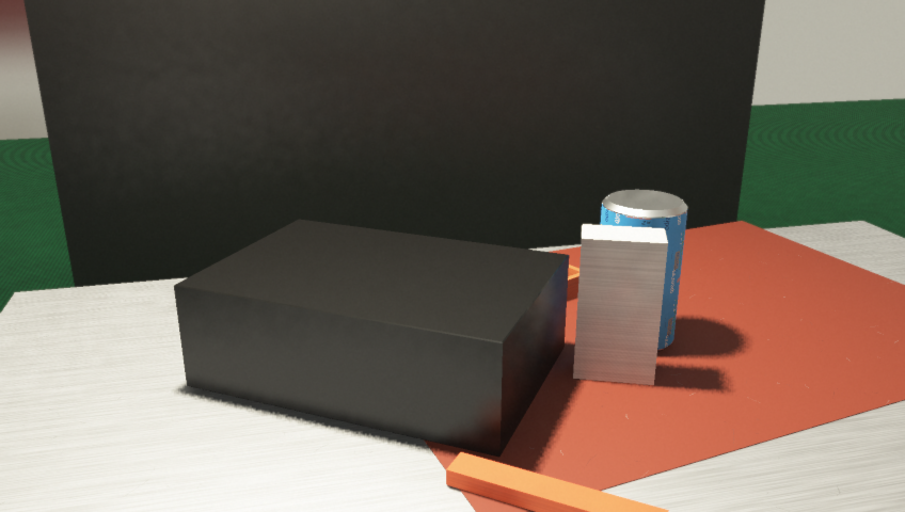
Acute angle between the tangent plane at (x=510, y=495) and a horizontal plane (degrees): 89°
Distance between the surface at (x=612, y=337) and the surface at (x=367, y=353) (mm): 186 mm
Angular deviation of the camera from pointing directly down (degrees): 70°
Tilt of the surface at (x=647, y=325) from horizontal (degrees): 90°
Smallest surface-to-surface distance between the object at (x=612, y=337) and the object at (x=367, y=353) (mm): 13 mm
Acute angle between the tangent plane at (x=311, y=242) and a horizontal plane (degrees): 0°
